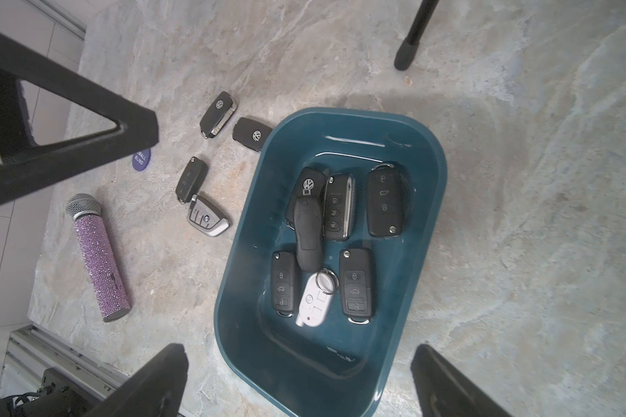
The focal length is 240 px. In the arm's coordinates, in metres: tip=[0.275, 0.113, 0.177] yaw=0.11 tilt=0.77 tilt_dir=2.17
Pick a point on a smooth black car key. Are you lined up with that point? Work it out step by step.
Smooth black car key: at (284, 266)
Spot straight below the gripper: (362, 306)
Error right in the picture ~ -0.084 m
Error up in the picture ~ 0.035 m
Picture right, in the arm's axes = (cos(yaw), sin(yaw)) = (cos(0.11), sin(0.11)) = (0.994, 0.110)
Picture up, in the arm's axes = (-sin(yaw), cos(yaw)) = (-0.110, 0.994)
Move = error right * picture right + error up * picture up = -0.084 * (0.994, 0.110) + 0.035 * (-0.110, 0.994) = (-0.087, 0.026) m
Goal = tip + move = (0.275, 0.113) + (-0.087, 0.026) = (0.188, 0.139) m
Length of the move = sqrt((-0.087)**2 + 0.026**2) = 0.091 m
Lined up (within 0.02 m)? 0.091 >= 0.02, so no
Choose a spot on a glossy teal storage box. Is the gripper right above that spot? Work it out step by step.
Glossy teal storage box: at (319, 370)
Spot straight below the gripper: (362, 306)
Error right in the picture ~ -0.049 m
Error up in the picture ~ -0.065 m
Picture right, in the arm's axes = (cos(yaw), sin(yaw)) = (cos(0.11), sin(0.11)) = (0.994, 0.110)
Picture up, in the arm's axes = (-sin(yaw), cos(yaw)) = (-0.110, 0.994)
Move = error right * picture right + error up * picture up = -0.049 * (0.994, 0.110) + (-0.065) * (-0.110, 0.994) = (-0.042, -0.070) m
Goal = tip + move = (0.275, 0.113) + (-0.042, -0.070) = (0.233, 0.043) m
Length of the move = sqrt((-0.042)**2 + (-0.070)**2) = 0.082 m
Lined up (within 0.02 m)? 0.082 >= 0.02, so no
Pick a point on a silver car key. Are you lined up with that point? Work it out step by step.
Silver car key: at (207, 220)
Spot straight below the gripper: (362, 306)
Error right in the picture ~ -0.213 m
Error up in the picture ~ 0.096 m
Picture right, in the arm's axes = (cos(yaw), sin(yaw)) = (cos(0.11), sin(0.11)) = (0.994, 0.110)
Picture up, in the arm's axes = (-sin(yaw), cos(yaw)) = (-0.110, 0.994)
Move = error right * picture right + error up * picture up = -0.213 * (0.994, 0.110) + 0.096 * (-0.110, 0.994) = (-0.222, 0.072) m
Goal = tip + move = (0.275, 0.113) + (-0.222, 0.072) = (0.053, 0.185) m
Length of the move = sqrt((-0.222)**2 + 0.072**2) = 0.233 m
Lined up (within 0.02 m)? 0.233 >= 0.02, so no
